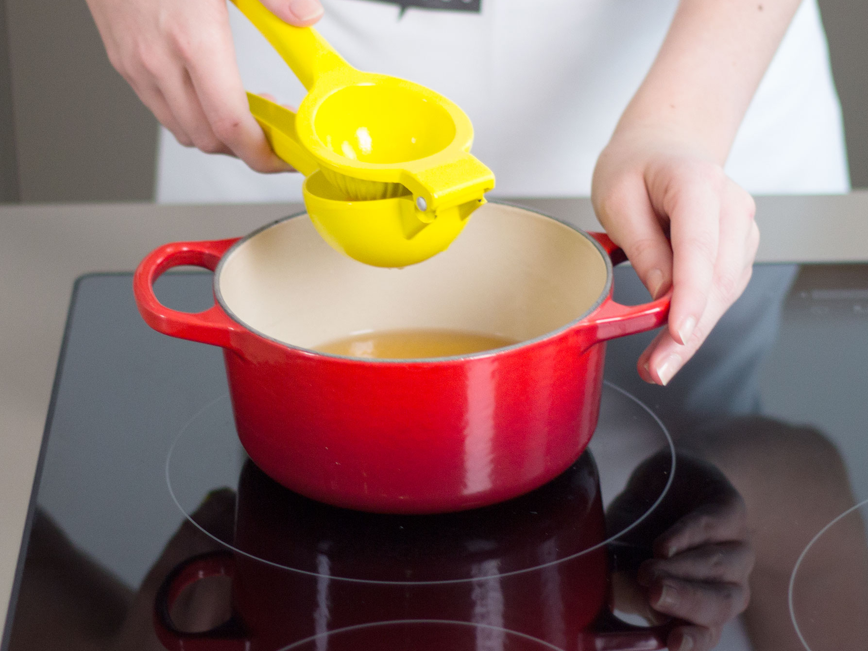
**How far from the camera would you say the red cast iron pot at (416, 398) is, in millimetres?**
About 708 millimetres.

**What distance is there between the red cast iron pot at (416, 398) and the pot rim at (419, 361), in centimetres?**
About 2.0 centimetres.

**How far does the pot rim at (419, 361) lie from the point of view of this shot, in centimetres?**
About 69.9 centimetres.

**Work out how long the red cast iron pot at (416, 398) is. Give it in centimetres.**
About 25.0 centimetres.

